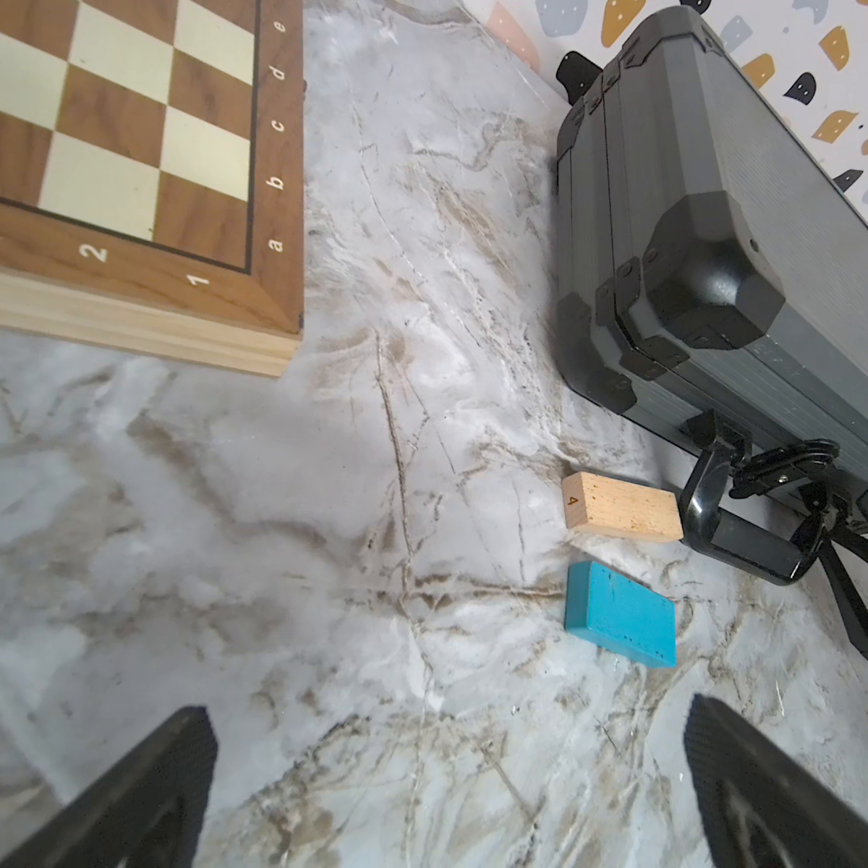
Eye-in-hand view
The width of the small wooden block near 620,507 is 2.8 cm.
Comparing the blue block near 620,611 with the closed wooden chessboard box, the nearer to the camera is the closed wooden chessboard box.
The camera is separated from the small wooden block near 620,507 by 24.5 cm.
